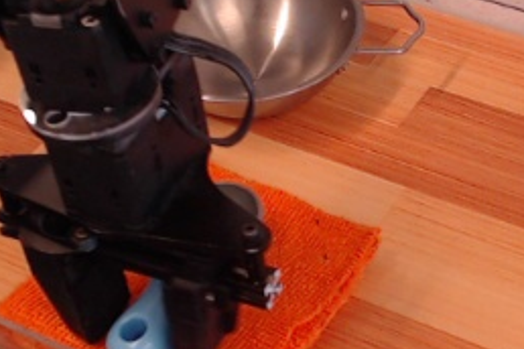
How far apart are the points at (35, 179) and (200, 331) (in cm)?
7.2
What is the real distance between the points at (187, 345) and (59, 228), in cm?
5.6
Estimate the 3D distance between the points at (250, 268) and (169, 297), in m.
0.03
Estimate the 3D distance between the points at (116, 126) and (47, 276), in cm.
8.5
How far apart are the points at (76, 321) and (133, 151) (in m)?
0.09
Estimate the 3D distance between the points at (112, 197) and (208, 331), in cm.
5.5
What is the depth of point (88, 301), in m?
0.42
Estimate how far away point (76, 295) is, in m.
0.41
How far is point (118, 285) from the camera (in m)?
0.44
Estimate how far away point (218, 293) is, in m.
0.39
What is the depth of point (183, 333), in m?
0.40
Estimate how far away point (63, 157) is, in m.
0.36
